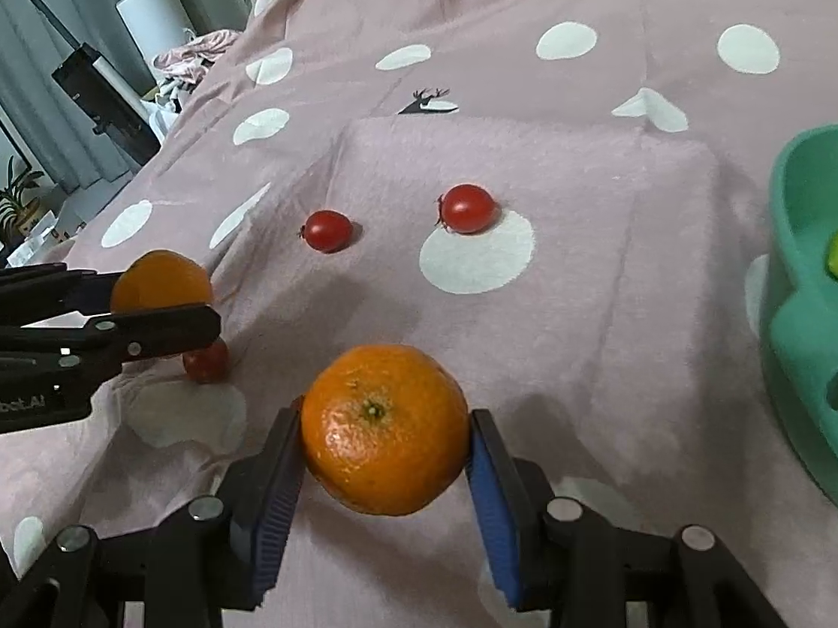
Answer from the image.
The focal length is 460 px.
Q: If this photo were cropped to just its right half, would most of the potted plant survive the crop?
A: no
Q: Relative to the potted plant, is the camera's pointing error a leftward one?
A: no
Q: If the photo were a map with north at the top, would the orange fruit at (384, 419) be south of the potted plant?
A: yes
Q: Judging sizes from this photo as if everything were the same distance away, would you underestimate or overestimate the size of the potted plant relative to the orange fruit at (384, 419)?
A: underestimate
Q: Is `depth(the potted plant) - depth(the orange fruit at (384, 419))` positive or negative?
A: positive
